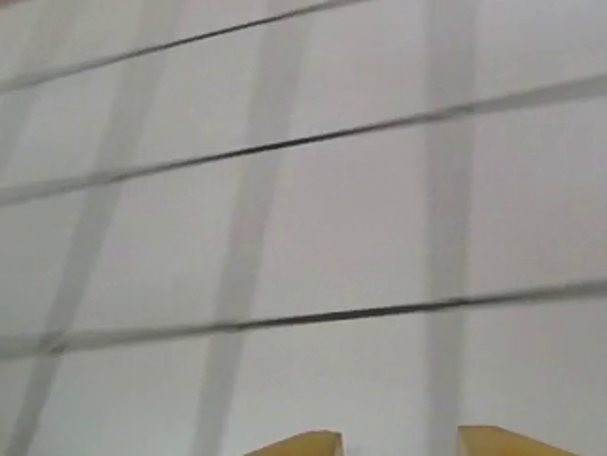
Need depth of the surface at (375, 97) from the camera. Give it in centimeters. Format: JSON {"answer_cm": 37.6}
What's the as-the-crow-flies distance from the surface at (426, 103) to the surface at (554, 50)? Give it in centimeters. Format: JSON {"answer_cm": 6.6}
Distance of the surface at (554, 50) from the lens? Give it in centimeters. Format: JSON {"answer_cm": 34.3}
Tell me: the surface at (27, 135) or the surface at (426, 103), which is nearer the camera? Format: JSON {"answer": "surface at (426, 103)"}
Along the viewing direction, how far away is the surface at (57, 228)? Give it in centimeters. Format: JSON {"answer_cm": 42.8}
Tell me how far into the scene the surface at (401, 333) sits, measured from the camera. Give it in centimeters. Format: JSON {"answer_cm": 30.0}
Distance of the surface at (375, 97) relative to the surface at (27, 135)? Give it in centimeters. Format: JSON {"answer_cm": 23.9}
